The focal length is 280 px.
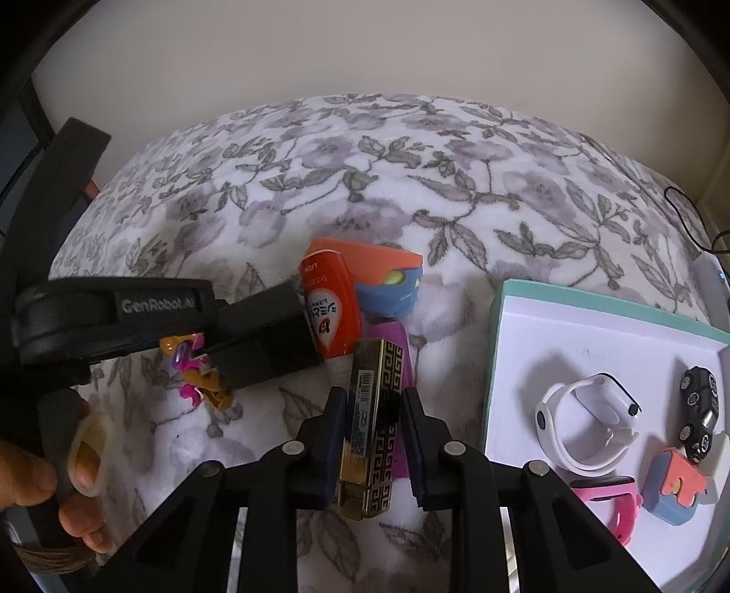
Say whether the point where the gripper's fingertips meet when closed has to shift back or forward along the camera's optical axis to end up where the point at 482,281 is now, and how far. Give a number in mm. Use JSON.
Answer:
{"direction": "forward", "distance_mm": 32}

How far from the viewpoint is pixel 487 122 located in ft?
0.83

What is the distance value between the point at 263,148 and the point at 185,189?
111mm

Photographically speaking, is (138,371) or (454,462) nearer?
(454,462)

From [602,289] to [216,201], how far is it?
34.8 centimetres

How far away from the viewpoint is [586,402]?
0.11 m

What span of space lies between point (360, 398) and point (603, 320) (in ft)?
0.49

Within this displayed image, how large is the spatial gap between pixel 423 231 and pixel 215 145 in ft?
1.21

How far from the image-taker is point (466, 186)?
199mm

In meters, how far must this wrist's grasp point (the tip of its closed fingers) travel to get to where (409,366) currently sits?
0.03

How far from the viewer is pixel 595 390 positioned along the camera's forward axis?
0.323 ft

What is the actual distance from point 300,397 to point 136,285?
102 mm

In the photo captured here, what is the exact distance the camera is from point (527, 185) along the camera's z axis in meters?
0.20

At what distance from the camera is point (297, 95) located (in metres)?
0.36

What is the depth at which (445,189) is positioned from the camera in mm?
199

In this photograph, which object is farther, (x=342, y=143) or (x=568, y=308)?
(x=342, y=143)

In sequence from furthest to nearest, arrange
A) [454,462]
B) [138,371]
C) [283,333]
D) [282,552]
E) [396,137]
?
[396,137]
[138,371]
[283,333]
[454,462]
[282,552]

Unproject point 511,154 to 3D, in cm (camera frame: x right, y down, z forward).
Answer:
(14.1, -16.7, 21.9)

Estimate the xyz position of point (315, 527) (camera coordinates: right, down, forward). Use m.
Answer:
(-0.027, 0.104, 0.112)

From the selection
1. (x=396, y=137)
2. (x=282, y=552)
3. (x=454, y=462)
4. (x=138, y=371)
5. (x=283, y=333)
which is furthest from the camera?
(x=396, y=137)

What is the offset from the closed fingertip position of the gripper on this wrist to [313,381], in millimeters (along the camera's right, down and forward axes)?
(-31, -5, 18)

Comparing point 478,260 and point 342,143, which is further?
point 342,143

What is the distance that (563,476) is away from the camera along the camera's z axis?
0.10 m

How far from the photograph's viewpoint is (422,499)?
0.06 meters

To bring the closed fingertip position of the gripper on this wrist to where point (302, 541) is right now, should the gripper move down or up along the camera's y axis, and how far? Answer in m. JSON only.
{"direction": "down", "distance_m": 0.076}

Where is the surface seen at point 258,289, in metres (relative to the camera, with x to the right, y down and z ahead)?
(-0.075, -0.021, 0.179)

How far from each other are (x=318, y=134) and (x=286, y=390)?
28.2cm
